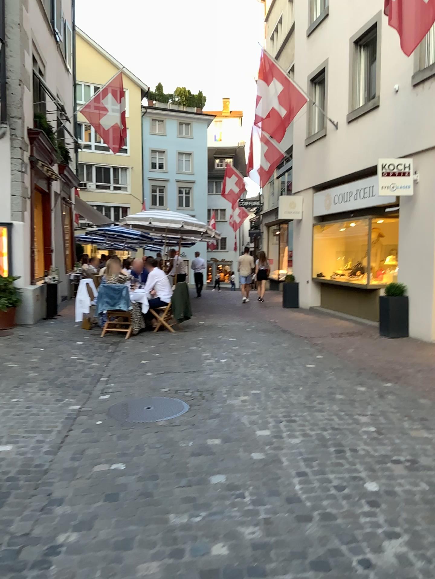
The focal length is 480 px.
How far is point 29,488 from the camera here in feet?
9.27

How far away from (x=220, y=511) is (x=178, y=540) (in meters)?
0.32

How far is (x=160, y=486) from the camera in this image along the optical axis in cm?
284

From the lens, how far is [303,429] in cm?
376

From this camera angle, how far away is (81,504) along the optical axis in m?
2.65

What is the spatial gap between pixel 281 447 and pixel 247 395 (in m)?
1.21

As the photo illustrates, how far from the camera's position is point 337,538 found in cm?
232

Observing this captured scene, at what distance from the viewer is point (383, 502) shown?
2.66 meters

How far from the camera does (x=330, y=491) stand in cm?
279

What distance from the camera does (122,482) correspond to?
2.90m

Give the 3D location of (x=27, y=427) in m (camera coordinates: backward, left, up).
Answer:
(-3.75, 1.48, -1.13)

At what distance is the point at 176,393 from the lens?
4.66m

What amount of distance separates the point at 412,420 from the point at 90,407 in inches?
109

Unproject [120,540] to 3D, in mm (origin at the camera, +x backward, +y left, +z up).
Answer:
(-2312, 465, -1242)

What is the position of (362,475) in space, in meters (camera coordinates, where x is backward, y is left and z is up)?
(-3.00, -0.91, -1.20)
